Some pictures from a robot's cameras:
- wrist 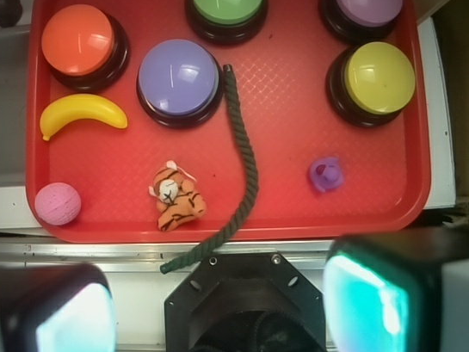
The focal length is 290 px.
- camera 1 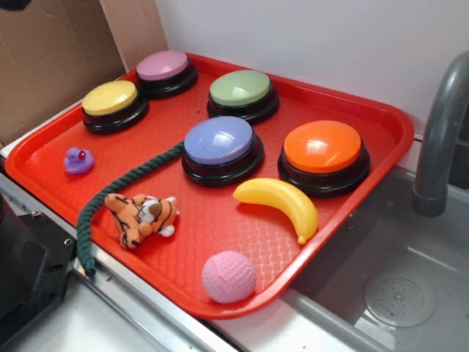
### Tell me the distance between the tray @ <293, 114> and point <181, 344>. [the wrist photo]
From the tray @ <293, 114> to point <181, 344> it is 251 mm.

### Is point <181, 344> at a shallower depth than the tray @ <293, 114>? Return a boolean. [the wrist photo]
True

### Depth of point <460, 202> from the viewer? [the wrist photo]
The z-distance from the camera to point <460, 202> is 309 mm.

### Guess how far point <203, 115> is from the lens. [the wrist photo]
Seen from the camera, point <203, 115> lies at a depth of 279 mm.

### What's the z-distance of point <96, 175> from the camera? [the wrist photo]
Measured from the camera, point <96, 175> is 280 mm away.

